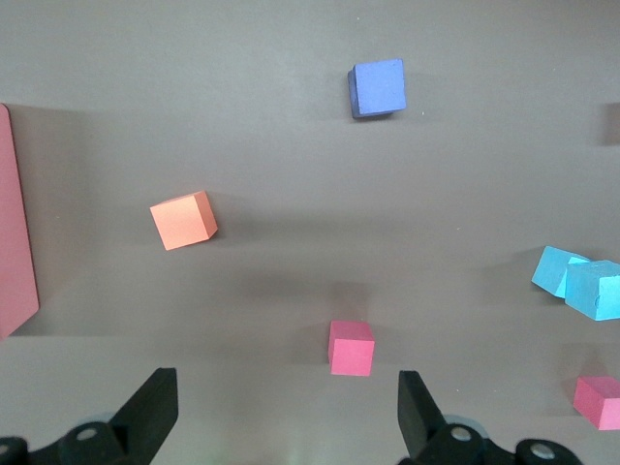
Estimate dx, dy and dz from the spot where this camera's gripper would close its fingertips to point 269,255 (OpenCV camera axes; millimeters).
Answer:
(-54, -35, 399)

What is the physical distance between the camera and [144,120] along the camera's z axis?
507mm

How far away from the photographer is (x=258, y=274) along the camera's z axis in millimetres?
570

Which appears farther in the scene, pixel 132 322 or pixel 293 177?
pixel 132 322

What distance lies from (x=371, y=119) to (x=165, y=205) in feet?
0.985

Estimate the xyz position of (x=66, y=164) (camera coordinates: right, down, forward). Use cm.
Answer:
(-34.1, -10.0, 51.5)

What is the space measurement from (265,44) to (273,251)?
28.4 centimetres

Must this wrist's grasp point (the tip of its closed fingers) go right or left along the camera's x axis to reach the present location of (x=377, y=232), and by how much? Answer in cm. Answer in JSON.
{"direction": "right", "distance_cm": 10.6}

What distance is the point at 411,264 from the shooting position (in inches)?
22.79

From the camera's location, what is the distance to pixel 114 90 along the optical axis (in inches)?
19.50

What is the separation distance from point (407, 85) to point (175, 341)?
51.4 centimetres

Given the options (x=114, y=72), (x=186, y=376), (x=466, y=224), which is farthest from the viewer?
(x=186, y=376)

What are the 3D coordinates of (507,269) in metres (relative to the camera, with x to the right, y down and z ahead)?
(0.306, 0.052, 0.590)

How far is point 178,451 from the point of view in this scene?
2.105ft

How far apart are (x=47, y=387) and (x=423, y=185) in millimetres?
670

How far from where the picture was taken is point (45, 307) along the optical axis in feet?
1.853

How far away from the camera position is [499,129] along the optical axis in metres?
0.534

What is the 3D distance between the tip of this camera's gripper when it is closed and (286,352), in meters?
0.459

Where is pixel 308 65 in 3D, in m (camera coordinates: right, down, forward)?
(-0.006, -0.229, 0.500)

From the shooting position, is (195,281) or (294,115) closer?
(294,115)

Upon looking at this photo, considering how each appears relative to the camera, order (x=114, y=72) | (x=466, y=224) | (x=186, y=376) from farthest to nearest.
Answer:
(x=186, y=376) > (x=466, y=224) > (x=114, y=72)

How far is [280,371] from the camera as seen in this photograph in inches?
24.12

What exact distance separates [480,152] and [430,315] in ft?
0.857

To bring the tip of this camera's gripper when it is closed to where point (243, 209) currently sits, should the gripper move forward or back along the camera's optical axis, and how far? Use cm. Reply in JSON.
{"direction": "forward", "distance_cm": 38.0}

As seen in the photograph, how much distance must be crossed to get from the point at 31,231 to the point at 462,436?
0.625 meters

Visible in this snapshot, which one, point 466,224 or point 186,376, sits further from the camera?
point 186,376

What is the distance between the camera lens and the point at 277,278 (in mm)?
573
